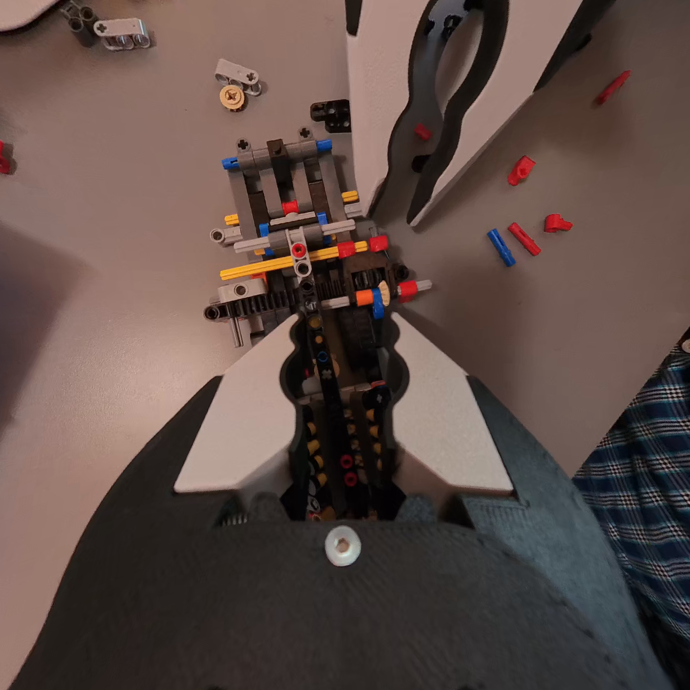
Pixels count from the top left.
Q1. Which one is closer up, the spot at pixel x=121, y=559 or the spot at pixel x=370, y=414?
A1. The spot at pixel x=121, y=559, by the look of it.

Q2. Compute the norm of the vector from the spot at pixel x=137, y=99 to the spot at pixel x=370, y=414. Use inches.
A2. Straight line: 8.1 inches.

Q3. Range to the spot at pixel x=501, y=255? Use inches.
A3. About 6.8 inches.

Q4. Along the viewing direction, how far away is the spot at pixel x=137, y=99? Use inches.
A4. Roughly 6.1 inches from the viewpoint.

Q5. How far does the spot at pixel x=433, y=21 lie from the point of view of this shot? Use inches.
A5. Estimated at 6.5 inches.

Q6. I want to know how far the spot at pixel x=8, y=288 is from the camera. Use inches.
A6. Somewhere near 5.8 inches.

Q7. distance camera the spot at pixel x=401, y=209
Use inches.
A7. Close to 6.6 inches.

